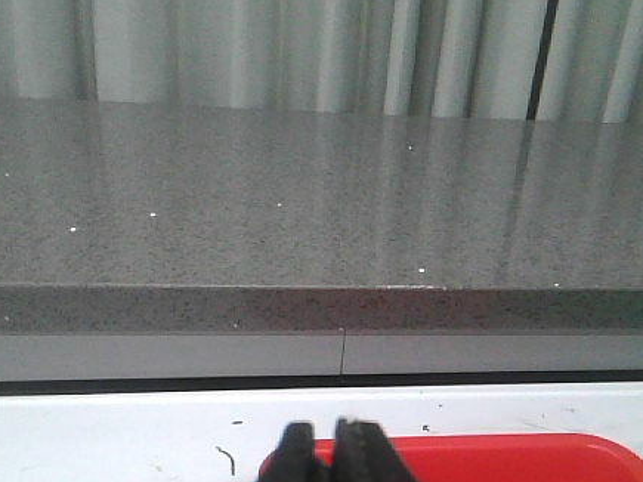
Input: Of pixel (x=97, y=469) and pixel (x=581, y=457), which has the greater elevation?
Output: Pixel (x=581, y=457).
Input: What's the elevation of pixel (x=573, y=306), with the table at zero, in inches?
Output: 3.1 inches.
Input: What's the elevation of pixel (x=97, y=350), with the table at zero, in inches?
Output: 1.4 inches.
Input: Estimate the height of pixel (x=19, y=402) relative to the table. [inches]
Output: 0.0 inches.
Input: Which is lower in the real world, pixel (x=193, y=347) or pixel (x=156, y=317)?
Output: Pixel (x=193, y=347).
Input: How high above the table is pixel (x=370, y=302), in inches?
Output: 3.2 inches.
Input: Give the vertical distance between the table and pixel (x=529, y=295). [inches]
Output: 3.5 inches.
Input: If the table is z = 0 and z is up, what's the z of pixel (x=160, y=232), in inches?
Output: 3.8 inches.
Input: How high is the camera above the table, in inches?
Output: 13.1 inches.
